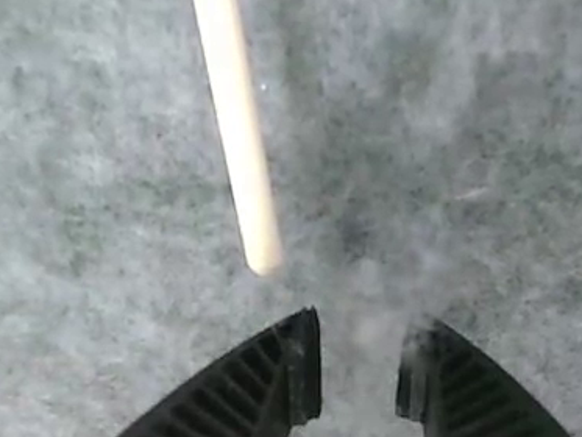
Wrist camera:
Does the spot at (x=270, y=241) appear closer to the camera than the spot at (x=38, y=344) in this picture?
Yes.

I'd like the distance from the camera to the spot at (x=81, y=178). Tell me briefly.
12.5 centimeters or so.

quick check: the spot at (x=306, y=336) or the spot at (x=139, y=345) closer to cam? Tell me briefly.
The spot at (x=306, y=336) is nearer the lens.

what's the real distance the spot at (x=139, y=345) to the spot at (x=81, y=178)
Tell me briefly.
About 3.4 centimeters.

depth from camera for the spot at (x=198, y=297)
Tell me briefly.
It's about 13.1 centimeters away.

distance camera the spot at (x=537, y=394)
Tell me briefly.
That's 13.0 centimeters.

